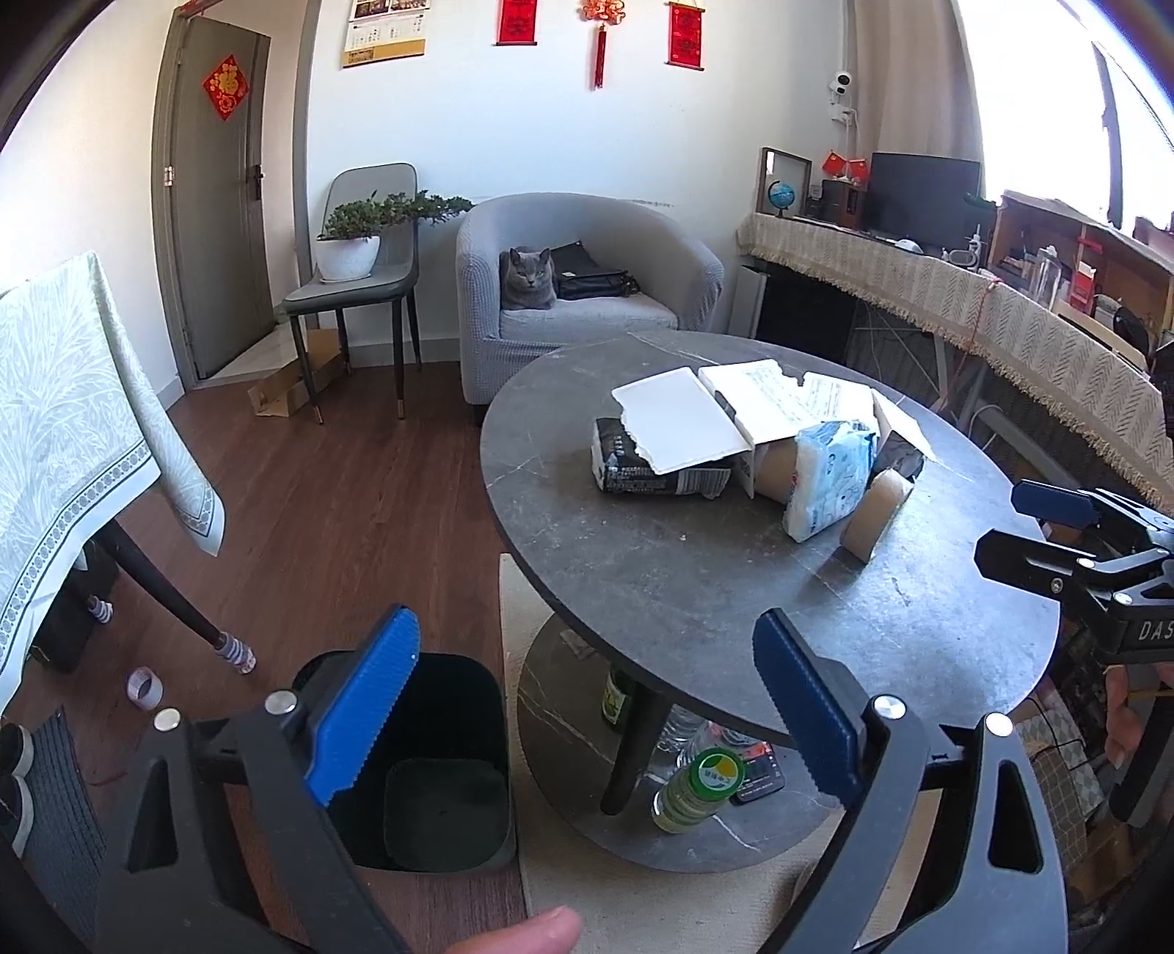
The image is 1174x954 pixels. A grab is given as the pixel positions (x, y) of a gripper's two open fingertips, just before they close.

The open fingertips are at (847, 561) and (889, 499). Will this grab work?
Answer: Yes

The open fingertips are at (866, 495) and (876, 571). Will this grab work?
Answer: Yes

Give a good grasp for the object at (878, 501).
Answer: [[836, 531], [904, 525]]

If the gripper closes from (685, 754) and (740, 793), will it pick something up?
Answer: Yes

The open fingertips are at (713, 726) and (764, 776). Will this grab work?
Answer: No

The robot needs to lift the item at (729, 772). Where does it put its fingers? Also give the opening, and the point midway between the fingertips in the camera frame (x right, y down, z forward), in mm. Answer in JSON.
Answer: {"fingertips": [[677, 758], [732, 809]], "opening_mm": 74, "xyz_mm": [108, 265, 327]}

